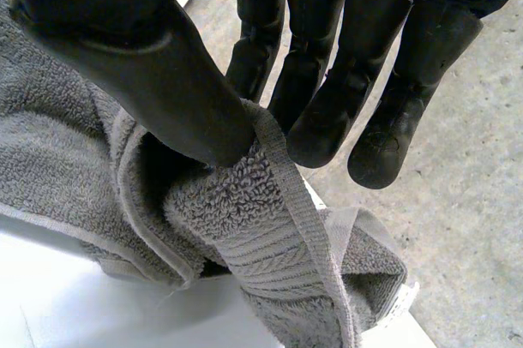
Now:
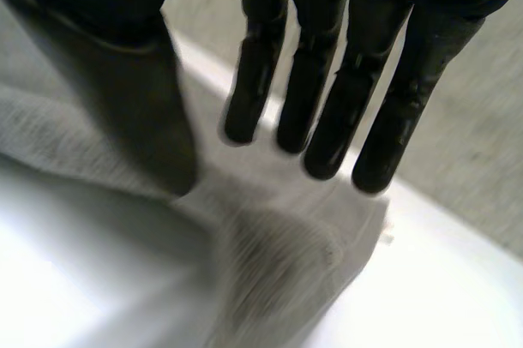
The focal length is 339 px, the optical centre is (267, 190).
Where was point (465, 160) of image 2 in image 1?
[502, 336]
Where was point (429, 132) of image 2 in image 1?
[469, 289]
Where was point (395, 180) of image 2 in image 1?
[416, 326]
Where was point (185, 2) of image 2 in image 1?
hidden
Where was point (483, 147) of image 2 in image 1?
out of view
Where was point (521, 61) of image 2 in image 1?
out of view
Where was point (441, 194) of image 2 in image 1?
out of view
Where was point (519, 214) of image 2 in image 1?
out of view
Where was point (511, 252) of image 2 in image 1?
out of view
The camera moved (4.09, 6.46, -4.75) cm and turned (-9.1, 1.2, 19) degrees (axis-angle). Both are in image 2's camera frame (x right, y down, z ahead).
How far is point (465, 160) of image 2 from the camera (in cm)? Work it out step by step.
Same point in image 1: (502, 336)
Lens distortion: small
With the camera's turn undone = (502, 336) rotated by (9.1, -1.2, -19) degrees = (508, 198)
Disparity in x = 508 − 465 = 43 px
Pixels from centre = 508 − 267 = 241 px
Depth = (focal length × move right − pixels from centre × move ahead) / disparity = (339 × 4.09 − 241 × (-4.75)) / 43 = (1386.51 − (-1144.75)) / 43 = 2531.26 / 43 = 58.9 cm
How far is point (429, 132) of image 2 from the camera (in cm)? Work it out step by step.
Same point in image 1: (469, 289)
Lens distortion: small
With the camera's turn undone = (469, 289) rotated by (9.1, -1.2, -19) degrees = (468, 166)
Disparity in x = 468 − 429 = 39 px
Pixels from centre = 468 − 267 = 201 px
Depth = (focal length × move right − pixels from centre × move ahead) / disparity = (339 × 4.09 − 201 × (-4.75)) / 39 = (1386.51 − (-954.75)) / 39 = 2341.26 / 39 = 60.0 cm
